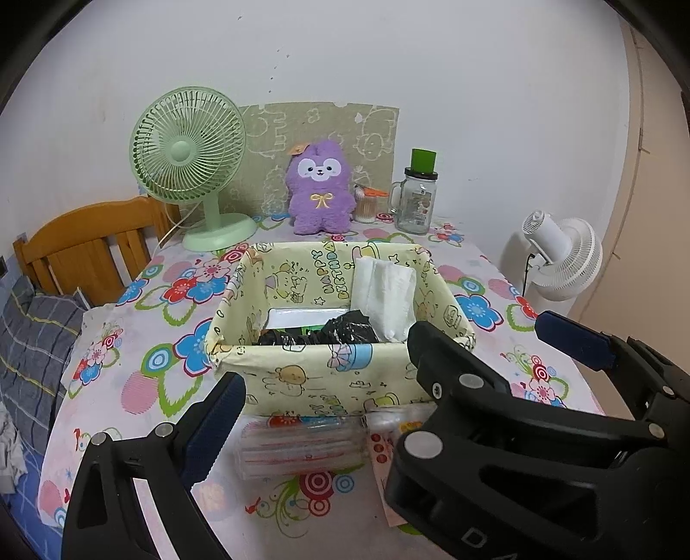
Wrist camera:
How far back is pixel column 443, row 236 relative to pixel column 168, row 350, as seen by the camera, in millimeters? Answer in JSON.

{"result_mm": 291}

Pixel column 134, row 423 and pixel column 122, row 280: distance, in millimeters? Answer in JSON.

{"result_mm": 717}

How far into the scene is pixel column 122, row 280, counting from the camera, in millimeters? Answer in JSON.

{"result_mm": 638}

How much greater is the camera distance to pixel column 521, row 233 than to pixel column 363, row 161, in millimeters? Answer in JSON.

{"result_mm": 175}

Is pixel column 562, row 282 or is pixel column 134, row 423 the farther one from the camera? Answer in JSON.

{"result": "pixel column 562, row 282"}

